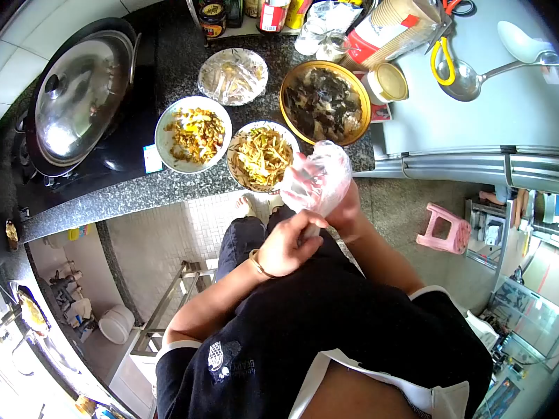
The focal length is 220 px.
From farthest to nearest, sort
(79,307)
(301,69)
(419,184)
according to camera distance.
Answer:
(419,184), (79,307), (301,69)

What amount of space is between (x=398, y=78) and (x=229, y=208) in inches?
43.05

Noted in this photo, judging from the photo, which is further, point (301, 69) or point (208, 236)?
point (208, 236)

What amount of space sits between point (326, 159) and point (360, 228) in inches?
5.32

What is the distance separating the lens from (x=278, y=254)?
30.5cm

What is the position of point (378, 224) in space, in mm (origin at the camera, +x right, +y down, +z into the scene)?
(715, 101, 1435)

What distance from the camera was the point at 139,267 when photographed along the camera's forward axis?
1.200 meters

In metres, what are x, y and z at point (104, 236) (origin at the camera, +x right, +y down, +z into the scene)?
(-1.159, 0.166, 1.077)

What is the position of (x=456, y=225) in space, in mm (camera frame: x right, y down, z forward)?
(1390, 105, 1260)

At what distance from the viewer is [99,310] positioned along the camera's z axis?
1.028m

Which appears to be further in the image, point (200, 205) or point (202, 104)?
point (200, 205)

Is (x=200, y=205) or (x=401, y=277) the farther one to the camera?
(x=200, y=205)

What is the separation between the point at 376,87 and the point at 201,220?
1.155 m

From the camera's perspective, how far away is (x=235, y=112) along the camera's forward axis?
476 mm

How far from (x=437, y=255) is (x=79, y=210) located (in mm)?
2312

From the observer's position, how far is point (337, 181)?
1.119 ft

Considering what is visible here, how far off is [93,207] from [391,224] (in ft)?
5.611

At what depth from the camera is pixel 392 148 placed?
21.83 inches

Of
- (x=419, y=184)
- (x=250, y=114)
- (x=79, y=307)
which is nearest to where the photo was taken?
(x=250, y=114)

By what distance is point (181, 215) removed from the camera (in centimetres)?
121.6

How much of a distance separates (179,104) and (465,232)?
1949mm

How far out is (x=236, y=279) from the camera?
318 mm

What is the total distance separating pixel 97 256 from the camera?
106.5 cm
